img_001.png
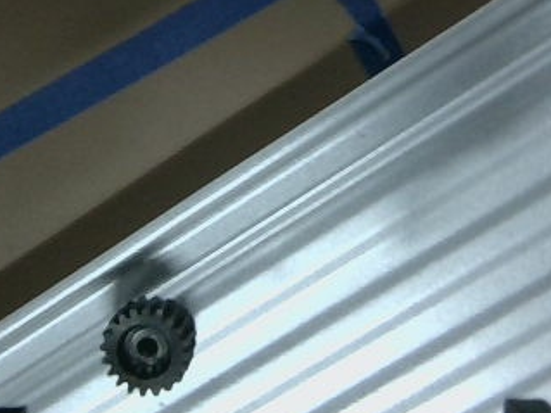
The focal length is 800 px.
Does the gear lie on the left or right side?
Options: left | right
left

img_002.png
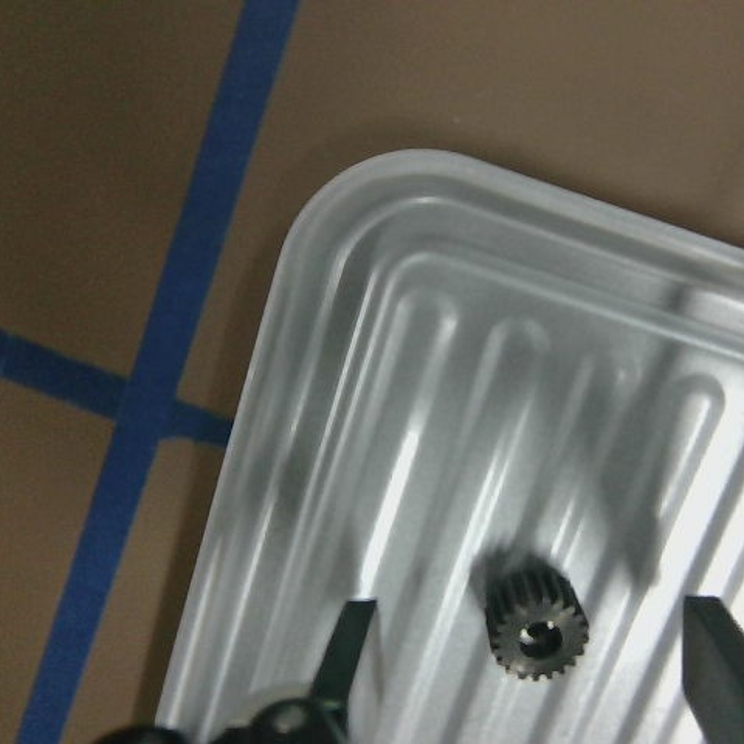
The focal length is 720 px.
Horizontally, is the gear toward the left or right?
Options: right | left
right

